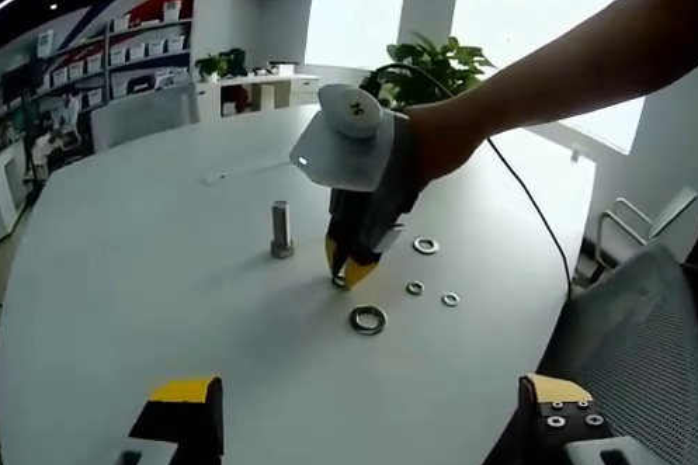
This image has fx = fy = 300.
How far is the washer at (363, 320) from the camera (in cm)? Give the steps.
Real span ≈ 3.7 cm
Edge pixels: (349, 320), (386, 320)
Span in pixels = 386 − 349 = 37 px
Distance = focal length × real span ÷ span in pixels = 300 × 3.7 ÷ 37 = 30.0 cm
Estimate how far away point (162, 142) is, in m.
0.726
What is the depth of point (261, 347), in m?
0.246
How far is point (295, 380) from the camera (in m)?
0.224
